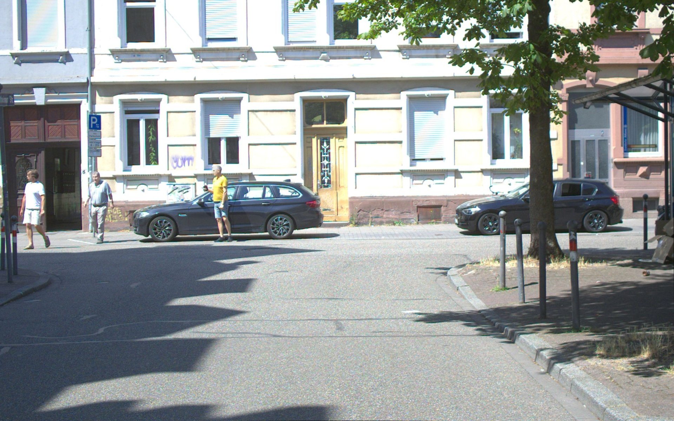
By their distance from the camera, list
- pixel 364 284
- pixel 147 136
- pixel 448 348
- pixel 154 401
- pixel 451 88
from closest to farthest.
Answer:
pixel 154 401 → pixel 448 348 → pixel 364 284 → pixel 451 88 → pixel 147 136

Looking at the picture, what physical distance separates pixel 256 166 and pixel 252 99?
196 centimetres

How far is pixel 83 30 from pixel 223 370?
1054 inches

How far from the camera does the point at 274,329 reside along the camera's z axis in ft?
41.2

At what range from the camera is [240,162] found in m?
35.4

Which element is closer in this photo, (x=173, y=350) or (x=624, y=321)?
(x=173, y=350)

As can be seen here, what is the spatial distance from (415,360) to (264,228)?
65.8 ft

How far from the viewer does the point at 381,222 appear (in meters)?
35.0

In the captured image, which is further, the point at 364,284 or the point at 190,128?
the point at 190,128

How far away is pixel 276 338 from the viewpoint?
1187 cm

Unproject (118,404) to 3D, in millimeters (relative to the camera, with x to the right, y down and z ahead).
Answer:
(-1530, 1391, 8491)

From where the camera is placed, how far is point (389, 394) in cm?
881

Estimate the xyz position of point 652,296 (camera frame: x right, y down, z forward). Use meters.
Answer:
(3.80, 1.07, 14.37)

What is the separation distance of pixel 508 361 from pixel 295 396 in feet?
7.97

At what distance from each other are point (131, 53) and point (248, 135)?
4.14 meters

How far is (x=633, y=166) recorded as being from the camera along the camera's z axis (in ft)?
115

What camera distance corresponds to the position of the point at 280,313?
1400cm

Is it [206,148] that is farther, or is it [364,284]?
[206,148]

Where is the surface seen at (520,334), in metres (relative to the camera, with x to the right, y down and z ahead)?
(1.78, 1.22, 11.53)

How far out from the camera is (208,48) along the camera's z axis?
115 ft

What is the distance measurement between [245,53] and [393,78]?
4384mm

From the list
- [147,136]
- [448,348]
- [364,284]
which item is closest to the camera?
[448,348]

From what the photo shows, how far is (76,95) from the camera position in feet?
115
